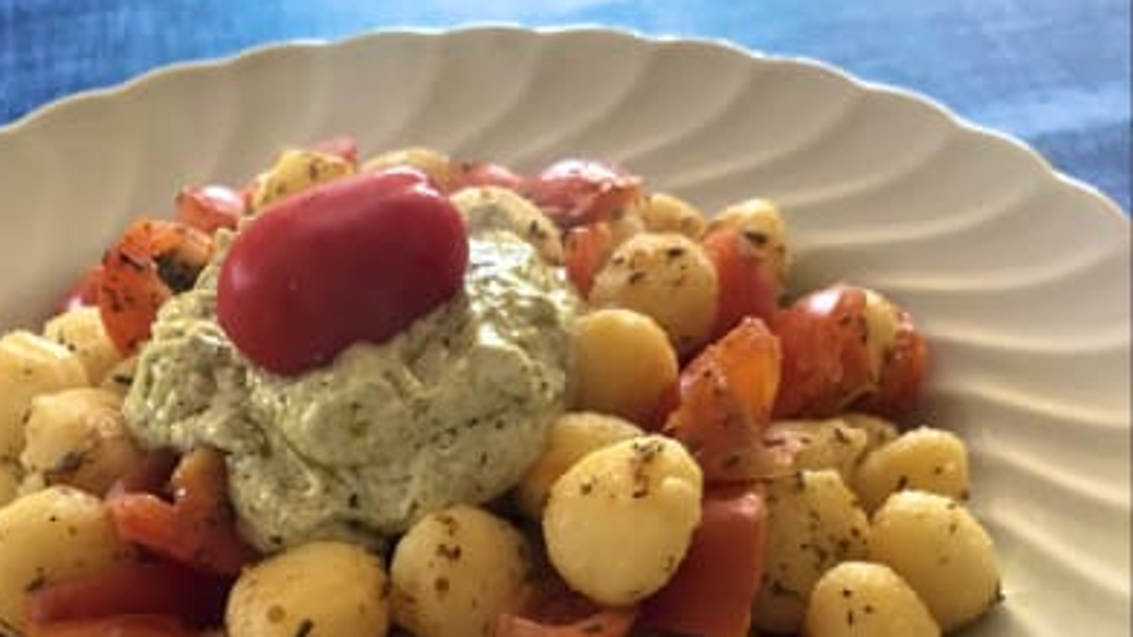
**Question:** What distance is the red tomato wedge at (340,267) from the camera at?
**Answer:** The red tomato wedge at (340,267) is at a depth of 35.4 centimetres.

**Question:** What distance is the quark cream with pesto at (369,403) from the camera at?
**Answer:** The quark cream with pesto at (369,403) is at a depth of 36.0 centimetres.

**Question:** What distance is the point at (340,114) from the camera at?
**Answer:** The point at (340,114) is at a depth of 46.5 centimetres.

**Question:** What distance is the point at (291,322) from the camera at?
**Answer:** The point at (291,322) is at a depth of 35.7 centimetres.

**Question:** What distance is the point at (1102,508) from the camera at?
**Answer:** The point at (1102,508) is at a depth of 35.7 centimetres.

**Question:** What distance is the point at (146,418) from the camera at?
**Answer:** The point at (146,418) is at a depth of 37.9 centimetres.

